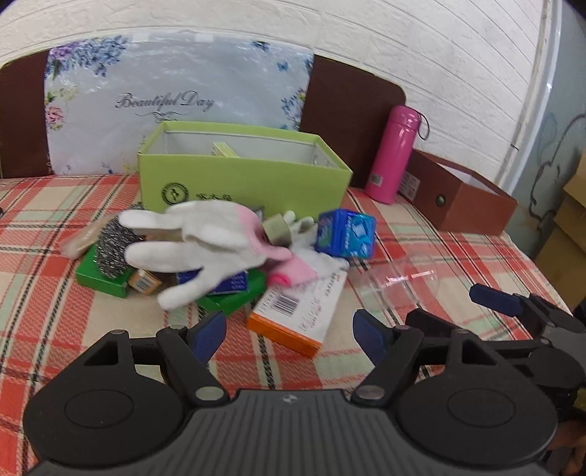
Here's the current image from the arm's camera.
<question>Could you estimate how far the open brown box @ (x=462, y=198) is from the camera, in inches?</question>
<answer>17.3 in</answer>
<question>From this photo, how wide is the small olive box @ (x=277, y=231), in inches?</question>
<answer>1.0 in</answer>
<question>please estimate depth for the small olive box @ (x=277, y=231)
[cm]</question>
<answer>27.9 cm</answer>
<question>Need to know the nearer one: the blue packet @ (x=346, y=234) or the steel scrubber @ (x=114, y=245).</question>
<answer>The steel scrubber</answer>
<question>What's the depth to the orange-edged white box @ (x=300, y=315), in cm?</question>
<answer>24.0 cm</answer>
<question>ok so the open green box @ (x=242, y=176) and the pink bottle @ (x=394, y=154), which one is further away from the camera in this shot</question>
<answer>The pink bottle</answer>
